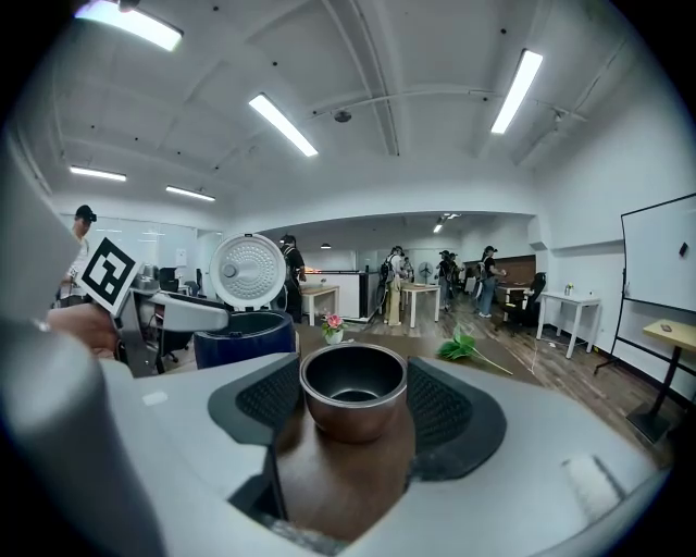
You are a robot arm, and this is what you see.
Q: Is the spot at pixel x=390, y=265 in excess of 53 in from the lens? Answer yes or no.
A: Yes.
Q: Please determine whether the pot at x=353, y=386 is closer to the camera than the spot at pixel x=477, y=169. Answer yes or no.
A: Yes.
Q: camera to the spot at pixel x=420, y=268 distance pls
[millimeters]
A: The spot at pixel x=420, y=268 sits about 5340 mm away.
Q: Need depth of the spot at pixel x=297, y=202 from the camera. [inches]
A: Roughly 140.2 in from the viewpoint.
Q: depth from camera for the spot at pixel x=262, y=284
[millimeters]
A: Estimated at 546 mm.
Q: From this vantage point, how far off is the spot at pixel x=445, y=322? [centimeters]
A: Close to 296.1 cm.
